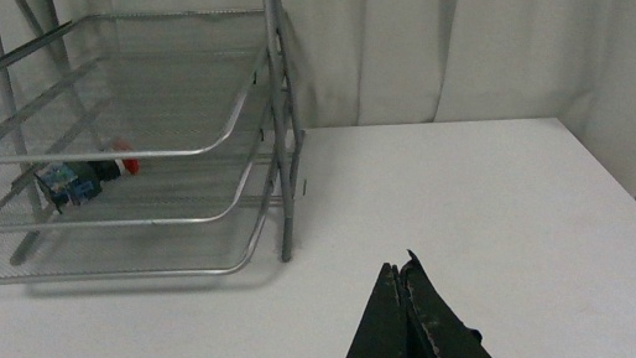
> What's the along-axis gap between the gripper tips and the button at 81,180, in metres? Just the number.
0.291
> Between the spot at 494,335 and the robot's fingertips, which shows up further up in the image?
the robot's fingertips
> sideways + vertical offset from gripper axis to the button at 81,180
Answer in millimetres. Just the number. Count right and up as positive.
-237, -161
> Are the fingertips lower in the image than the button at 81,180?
yes
